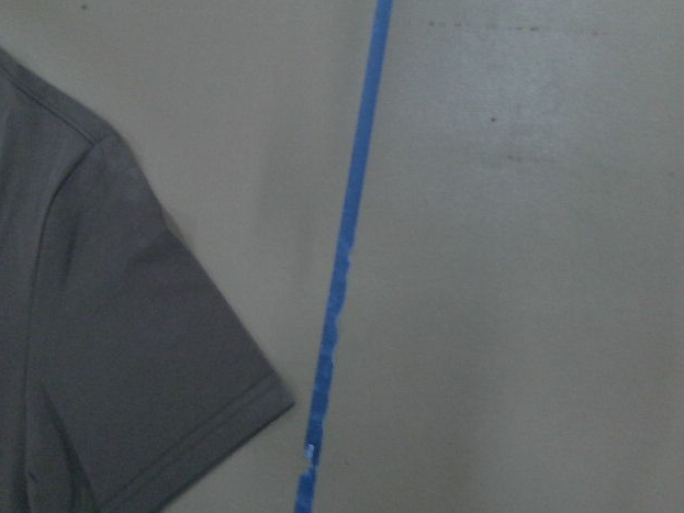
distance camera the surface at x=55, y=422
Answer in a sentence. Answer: The surface at x=55, y=422 sits 306 millimeters from the camera.
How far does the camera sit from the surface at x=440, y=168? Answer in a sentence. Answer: The surface at x=440, y=168 appears at a camera distance of 288 millimeters.
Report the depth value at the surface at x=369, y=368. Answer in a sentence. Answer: The distance between the camera and the surface at x=369, y=368 comes out to 279 millimeters.
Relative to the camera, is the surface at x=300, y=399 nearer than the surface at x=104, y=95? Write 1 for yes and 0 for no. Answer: 1
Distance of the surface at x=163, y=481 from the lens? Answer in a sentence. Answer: The distance between the camera and the surface at x=163, y=481 comes out to 289 millimeters.
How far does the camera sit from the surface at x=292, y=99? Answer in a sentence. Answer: The depth at the surface at x=292, y=99 is 310 millimeters.
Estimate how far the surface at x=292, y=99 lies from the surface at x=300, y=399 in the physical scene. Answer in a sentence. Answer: The surface at x=300, y=399 and the surface at x=292, y=99 are 178 millimeters apart.
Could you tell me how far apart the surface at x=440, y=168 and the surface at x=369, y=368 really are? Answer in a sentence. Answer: From the surface at x=440, y=168 to the surface at x=369, y=368 it is 119 millimeters.
